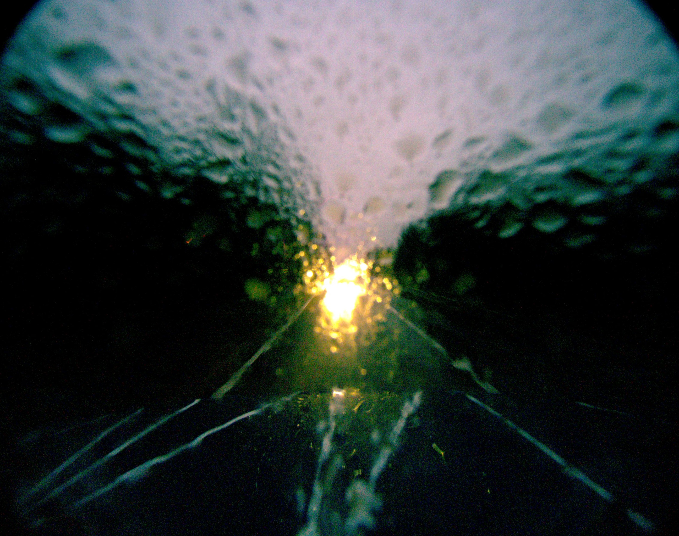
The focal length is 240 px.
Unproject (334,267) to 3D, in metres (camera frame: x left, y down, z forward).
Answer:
(1.61, -0.74, 62.84)

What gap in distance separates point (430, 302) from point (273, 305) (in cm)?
760

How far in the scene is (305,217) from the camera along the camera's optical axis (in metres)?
24.9

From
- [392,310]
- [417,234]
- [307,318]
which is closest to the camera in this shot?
[307,318]

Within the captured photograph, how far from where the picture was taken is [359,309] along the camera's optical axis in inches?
363

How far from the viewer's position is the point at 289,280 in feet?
116

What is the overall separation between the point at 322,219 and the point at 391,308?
19.2m

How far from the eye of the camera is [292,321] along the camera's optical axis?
24.9 ft

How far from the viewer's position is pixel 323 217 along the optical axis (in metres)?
25.2

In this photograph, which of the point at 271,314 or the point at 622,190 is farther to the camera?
the point at 622,190

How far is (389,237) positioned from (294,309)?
26.7ft

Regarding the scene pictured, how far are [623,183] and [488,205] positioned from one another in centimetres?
802

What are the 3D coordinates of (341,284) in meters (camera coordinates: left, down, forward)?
(-0.08, 1.42, 23.83)

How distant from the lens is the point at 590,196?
14599 mm

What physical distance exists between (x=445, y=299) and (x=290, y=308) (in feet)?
24.8

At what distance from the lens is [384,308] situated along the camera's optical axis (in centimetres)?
940

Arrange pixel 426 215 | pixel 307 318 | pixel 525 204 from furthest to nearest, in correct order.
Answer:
pixel 426 215
pixel 525 204
pixel 307 318

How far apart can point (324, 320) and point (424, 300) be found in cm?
600

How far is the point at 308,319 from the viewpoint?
307 inches

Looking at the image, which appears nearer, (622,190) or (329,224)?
(622,190)

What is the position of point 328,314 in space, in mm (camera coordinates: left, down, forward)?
(468, 1583, 8695)

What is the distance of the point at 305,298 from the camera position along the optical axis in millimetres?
13723

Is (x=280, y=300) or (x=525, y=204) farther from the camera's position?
(x=525, y=204)
